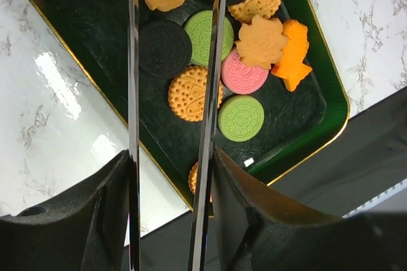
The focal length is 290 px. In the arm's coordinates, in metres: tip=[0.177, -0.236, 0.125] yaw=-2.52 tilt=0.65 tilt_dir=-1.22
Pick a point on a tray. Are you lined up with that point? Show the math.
Tray: at (102, 21)
Where the gripper would land if lowered straight down: (145, 108)
Error right in the picture ≈ -0.031 m
Error up in the picture ≈ 0.072 m
Picture right, in the arm's axes = (cos(yaw), sin(yaw)) = (cos(-2.52), sin(-2.52)) = (-0.813, -0.582)
Picture up, in the arm's axes = (-sin(yaw), cos(yaw)) = (0.582, -0.813)
Move = error right * picture right + error up * picture up = -0.031 * (-0.813, -0.582) + 0.072 * (0.582, -0.813) = (0.067, -0.040) m
Goal = tip + move = (0.177, -0.236) + (0.067, -0.040) = (0.244, -0.276) m
Length of the move = sqrt(0.067^2 + (-0.040)^2) = 0.078 m
Lined up (within 0.02 m)? 0.078 >= 0.02, so no
